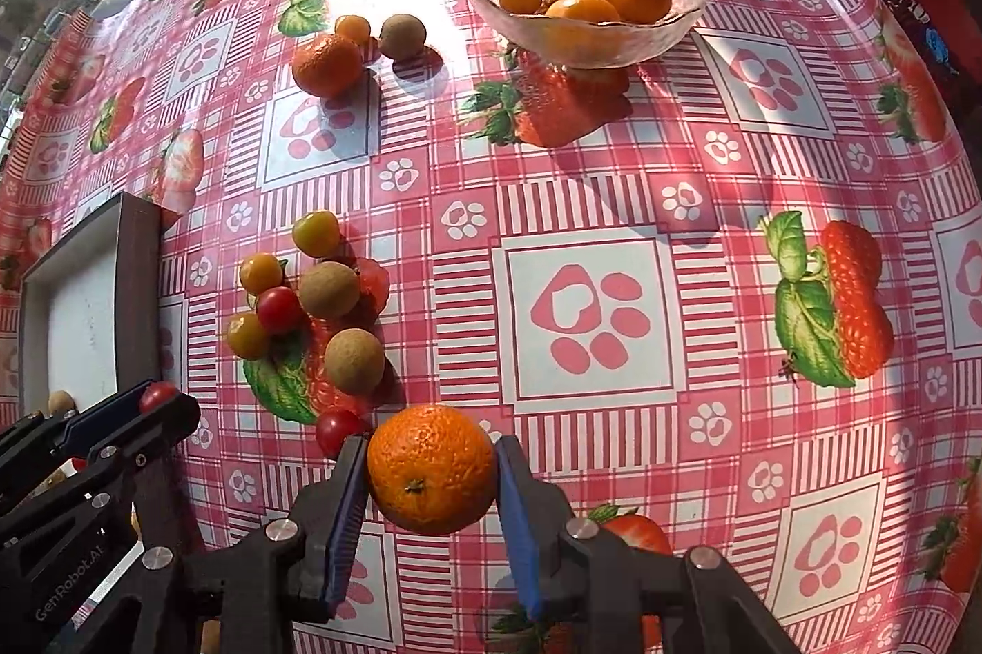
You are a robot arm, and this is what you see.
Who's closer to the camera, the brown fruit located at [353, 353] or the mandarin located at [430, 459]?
The mandarin, I think.
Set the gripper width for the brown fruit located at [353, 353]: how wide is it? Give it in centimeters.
2.5 cm wide.
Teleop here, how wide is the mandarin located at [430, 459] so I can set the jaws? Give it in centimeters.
About 3.2 cm.
